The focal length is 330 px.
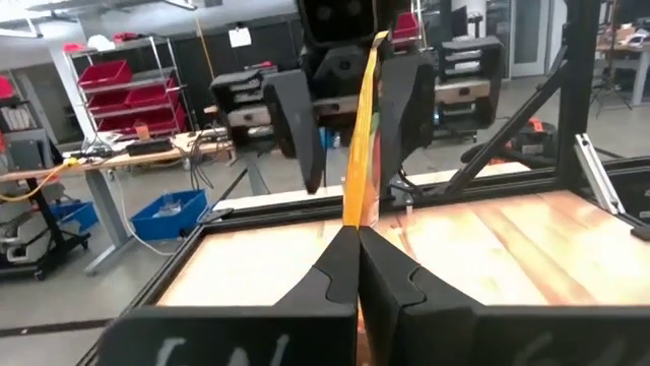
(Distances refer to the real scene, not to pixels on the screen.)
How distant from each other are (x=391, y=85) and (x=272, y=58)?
4233mm

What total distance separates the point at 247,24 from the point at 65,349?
3.663 metres

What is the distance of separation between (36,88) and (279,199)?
5.380 meters

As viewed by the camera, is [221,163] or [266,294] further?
[221,163]

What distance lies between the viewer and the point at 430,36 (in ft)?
12.657

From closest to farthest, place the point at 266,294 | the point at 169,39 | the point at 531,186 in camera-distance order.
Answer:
the point at 266,294 → the point at 531,186 → the point at 169,39

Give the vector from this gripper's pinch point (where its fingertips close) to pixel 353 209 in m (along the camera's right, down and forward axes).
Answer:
(-0.001, -0.011, 0.002)

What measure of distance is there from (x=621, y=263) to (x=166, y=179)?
396.5 cm

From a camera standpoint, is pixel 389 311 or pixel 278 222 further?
pixel 278 222

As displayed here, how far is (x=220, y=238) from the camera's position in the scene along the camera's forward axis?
652 mm

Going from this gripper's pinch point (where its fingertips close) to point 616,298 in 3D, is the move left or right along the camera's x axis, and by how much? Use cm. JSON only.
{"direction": "right", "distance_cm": 31.5}

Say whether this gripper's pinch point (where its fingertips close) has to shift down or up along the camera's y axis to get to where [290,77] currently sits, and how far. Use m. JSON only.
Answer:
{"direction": "up", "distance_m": 0.083}

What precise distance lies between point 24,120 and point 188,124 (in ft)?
6.939

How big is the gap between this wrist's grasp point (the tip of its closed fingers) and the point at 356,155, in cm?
3.2

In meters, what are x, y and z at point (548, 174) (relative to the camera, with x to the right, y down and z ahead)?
(0.446, -0.023, 0.658)

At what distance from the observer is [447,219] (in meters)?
0.588

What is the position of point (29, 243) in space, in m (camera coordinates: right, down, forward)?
(-2.066, 0.399, 2.258)

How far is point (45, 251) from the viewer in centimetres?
235.7

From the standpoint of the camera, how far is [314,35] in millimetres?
210

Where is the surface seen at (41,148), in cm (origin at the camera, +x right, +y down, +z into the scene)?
(-176.3, -22.7, 200.1)

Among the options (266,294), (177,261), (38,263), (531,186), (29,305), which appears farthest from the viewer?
(38,263)

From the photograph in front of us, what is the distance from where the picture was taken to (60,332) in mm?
1747

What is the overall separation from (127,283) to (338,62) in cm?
240.9

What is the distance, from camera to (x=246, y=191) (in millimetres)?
3288

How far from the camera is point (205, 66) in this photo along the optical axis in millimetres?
4095

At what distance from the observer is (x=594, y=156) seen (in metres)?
0.568

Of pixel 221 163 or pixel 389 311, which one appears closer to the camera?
pixel 389 311
